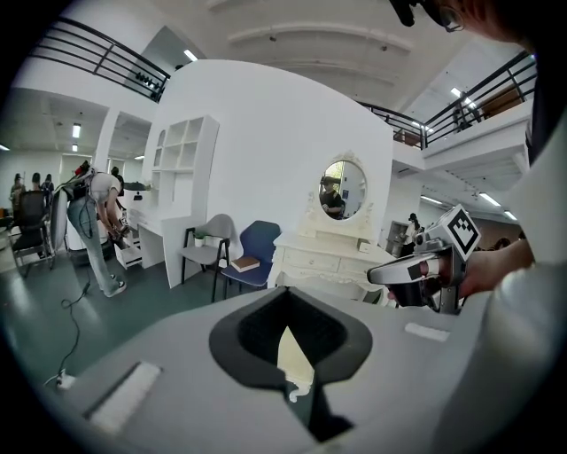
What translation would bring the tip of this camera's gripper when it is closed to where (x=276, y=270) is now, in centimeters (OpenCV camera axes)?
(-7.6, 28.6, 85.1)

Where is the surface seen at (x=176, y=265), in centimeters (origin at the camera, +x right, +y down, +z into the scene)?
(-112.8, 41.7, 112.5)

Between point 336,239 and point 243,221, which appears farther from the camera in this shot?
point 243,221

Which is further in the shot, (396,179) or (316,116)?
(396,179)

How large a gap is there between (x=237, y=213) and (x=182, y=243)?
0.67m

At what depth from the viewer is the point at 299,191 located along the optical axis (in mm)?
1242

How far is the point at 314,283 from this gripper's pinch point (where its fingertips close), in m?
1.43

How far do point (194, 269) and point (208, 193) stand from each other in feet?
3.04

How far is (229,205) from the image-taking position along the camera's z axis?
141.1 centimetres

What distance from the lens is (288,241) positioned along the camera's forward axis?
3.174ft

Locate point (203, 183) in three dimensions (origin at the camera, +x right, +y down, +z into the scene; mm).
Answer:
(-929, -464, 1330)

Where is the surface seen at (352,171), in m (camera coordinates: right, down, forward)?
(0.621, -0.505, 1.134)

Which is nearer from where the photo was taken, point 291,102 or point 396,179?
point 291,102

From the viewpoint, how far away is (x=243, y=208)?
4.545ft

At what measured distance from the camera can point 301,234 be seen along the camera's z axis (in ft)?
3.83

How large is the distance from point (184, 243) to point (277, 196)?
3.563ft

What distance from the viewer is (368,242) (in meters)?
0.97

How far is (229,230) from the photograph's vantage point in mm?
1327

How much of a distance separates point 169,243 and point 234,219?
702 mm

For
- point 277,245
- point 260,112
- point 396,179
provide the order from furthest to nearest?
point 396,179
point 260,112
point 277,245

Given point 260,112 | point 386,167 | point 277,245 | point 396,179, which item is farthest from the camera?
point 396,179

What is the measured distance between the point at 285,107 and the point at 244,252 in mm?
1562

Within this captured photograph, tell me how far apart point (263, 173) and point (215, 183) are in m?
0.60

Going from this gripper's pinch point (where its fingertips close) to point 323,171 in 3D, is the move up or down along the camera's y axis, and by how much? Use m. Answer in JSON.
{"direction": "up", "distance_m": 0.547}

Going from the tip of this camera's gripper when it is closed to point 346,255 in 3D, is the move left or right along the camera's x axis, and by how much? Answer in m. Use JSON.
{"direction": "right", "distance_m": 0.410}

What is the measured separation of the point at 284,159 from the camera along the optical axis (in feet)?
4.00

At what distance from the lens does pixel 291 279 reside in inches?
55.65
